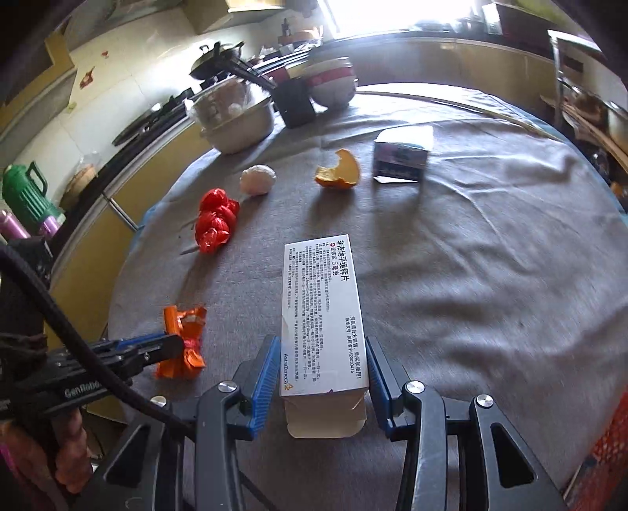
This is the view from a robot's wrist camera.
red plastic bag in frame ... Yes
point (134, 269) z-depth ... 13 inches
depth at the long white medicine box ... 5 inches
the white paper ball camera depth ... 11 inches
camera-to-point (460, 313) distance ... 5 inches
